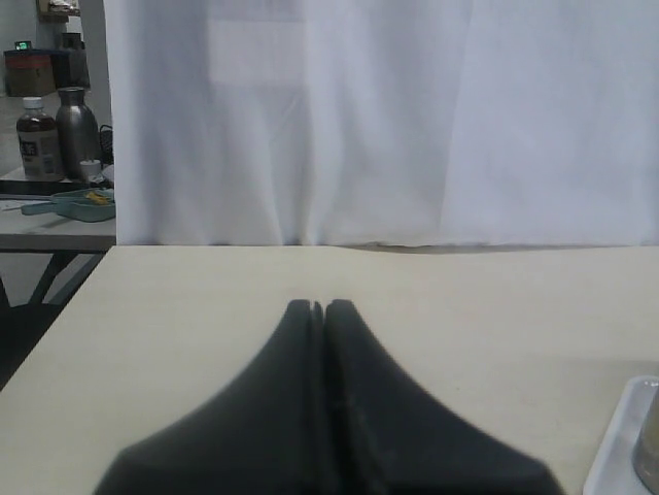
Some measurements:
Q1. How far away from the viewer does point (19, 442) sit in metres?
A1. 0.373 m

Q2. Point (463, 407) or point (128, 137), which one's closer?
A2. point (463, 407)

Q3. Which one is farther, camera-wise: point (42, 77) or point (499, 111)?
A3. point (42, 77)

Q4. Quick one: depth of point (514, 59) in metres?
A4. 0.620 m

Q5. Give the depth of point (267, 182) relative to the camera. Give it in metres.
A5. 0.653 m

